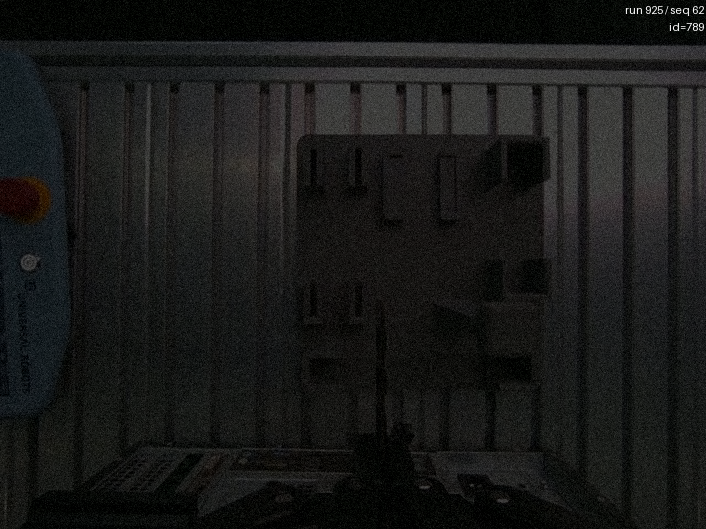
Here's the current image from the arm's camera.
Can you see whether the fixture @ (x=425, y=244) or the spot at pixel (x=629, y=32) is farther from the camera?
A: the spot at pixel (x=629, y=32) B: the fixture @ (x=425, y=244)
A
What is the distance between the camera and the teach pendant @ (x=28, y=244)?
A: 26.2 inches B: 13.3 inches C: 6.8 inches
B
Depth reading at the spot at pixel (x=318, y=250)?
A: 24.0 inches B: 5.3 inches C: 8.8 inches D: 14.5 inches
D
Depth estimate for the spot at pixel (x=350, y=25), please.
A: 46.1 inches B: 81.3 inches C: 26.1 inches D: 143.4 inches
A
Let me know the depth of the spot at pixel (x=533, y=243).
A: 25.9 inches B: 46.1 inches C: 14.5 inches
C
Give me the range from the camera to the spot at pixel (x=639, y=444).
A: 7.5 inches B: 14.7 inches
B
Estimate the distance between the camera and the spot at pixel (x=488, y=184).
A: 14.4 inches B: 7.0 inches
A
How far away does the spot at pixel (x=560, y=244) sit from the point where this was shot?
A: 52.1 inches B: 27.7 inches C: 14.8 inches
C
